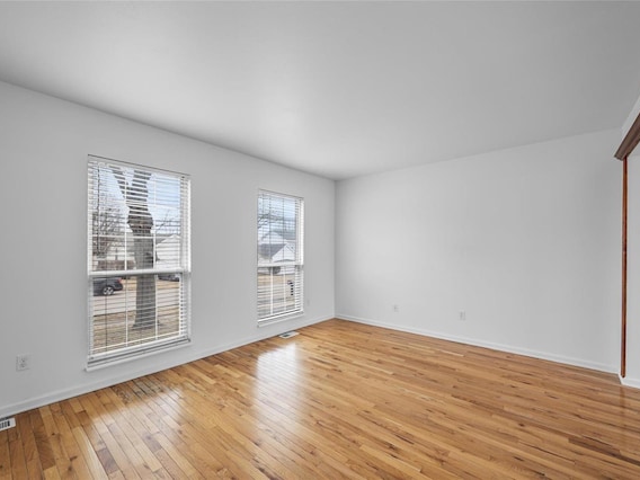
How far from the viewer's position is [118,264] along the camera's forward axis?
2970 millimetres

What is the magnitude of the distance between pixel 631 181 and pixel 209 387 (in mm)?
4684

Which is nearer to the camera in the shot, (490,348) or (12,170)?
(12,170)

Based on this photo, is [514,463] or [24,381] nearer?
[514,463]

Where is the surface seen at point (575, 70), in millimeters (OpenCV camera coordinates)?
(1885, -1253, 2261)

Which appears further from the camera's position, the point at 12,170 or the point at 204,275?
the point at 204,275

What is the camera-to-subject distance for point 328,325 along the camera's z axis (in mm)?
5266

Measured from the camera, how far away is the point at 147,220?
319 centimetres

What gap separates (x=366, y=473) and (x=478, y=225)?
352cm

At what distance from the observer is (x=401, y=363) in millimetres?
3539

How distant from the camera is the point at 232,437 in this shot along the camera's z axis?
2.11 meters

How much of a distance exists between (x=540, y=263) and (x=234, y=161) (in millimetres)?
4132

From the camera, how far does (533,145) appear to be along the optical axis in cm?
386

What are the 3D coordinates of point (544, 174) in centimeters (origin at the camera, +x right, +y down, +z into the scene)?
(278, -81, 378)

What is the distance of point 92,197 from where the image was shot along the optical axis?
282 cm

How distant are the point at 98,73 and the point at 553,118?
416 centimetres

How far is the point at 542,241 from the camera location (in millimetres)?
3787

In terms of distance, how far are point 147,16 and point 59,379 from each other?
294 centimetres

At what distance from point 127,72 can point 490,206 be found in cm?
433

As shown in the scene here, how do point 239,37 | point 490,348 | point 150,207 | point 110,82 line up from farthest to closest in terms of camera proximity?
point 490,348 → point 150,207 → point 110,82 → point 239,37

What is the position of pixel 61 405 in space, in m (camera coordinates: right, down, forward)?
(-2.20, 1.40, 2.49)

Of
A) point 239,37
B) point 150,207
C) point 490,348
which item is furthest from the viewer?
point 490,348

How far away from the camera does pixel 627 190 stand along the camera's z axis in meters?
3.13
